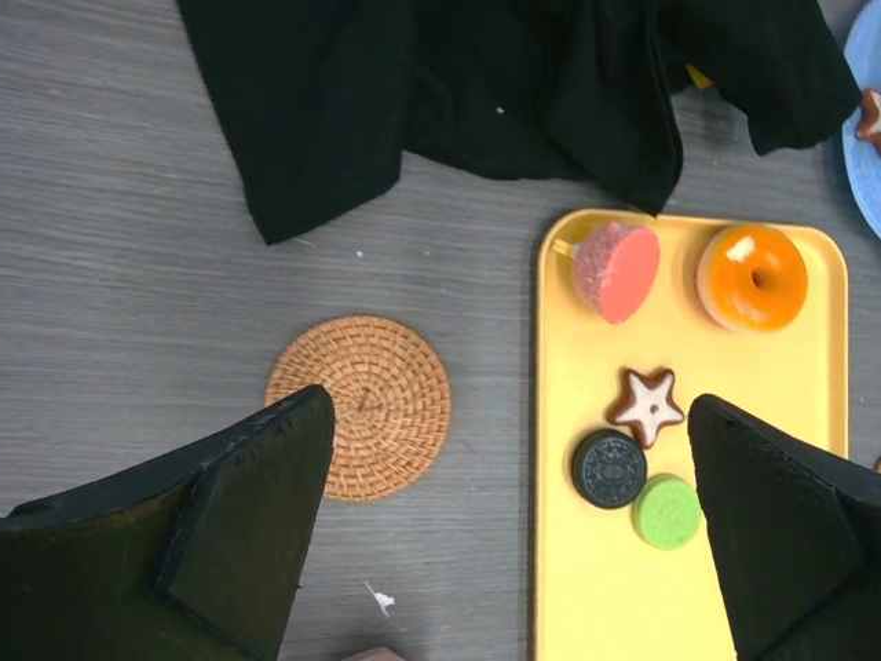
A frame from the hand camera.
Check: the woven coaster at pixel (x=361, y=354) lies to the left of the end effector?
Answer: Yes
Robot self-check: advance 0.01m in gripper direction; still short of the yellow tray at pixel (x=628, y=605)?
Answer: Yes
What's the distance from the claw tips to the black cookie at pixel (x=609, y=464)? (Unit: m)
Answer: Right now, the black cookie at pixel (x=609, y=464) is 0.210m from the gripper tips.
Quick sanity check: is the star cookie at pixel (x=644, y=409) closer than 0.1m to the end effector tips?
Answer: No
